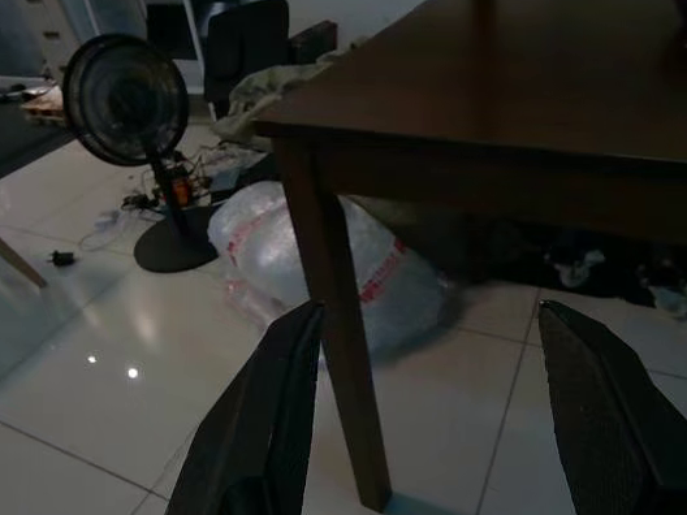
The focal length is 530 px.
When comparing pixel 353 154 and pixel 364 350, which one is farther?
pixel 364 350

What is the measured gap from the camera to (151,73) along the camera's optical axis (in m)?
1.30

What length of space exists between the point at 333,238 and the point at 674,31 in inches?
15.58

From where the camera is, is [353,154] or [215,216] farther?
[215,216]

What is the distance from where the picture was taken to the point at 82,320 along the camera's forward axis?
1365 mm

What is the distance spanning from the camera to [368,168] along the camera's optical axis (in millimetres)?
441

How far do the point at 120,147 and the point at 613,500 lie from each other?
142.2 centimetres

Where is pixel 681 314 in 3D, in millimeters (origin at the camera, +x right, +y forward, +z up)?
(687, 1041, -116)

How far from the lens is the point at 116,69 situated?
1286mm

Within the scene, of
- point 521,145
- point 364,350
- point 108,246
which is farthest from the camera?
point 108,246

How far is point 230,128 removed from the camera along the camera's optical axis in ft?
4.00

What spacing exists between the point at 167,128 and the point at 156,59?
6.40 inches

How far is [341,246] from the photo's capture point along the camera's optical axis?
53.6 cm

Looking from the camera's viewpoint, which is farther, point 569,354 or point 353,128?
point 353,128

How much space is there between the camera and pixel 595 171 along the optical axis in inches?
13.54

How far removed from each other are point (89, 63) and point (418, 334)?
3.238ft

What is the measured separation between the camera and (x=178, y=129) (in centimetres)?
132.6

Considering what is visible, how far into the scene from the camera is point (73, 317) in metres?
1.38

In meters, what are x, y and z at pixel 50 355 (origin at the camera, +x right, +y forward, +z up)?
(-0.685, 1.280, -0.230)

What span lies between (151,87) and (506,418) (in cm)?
109.3

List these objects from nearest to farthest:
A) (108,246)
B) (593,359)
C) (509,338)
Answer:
(593,359), (509,338), (108,246)

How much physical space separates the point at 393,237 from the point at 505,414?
403 millimetres

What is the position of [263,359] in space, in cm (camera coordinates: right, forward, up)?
(-1.3, 8.8, -1.7)
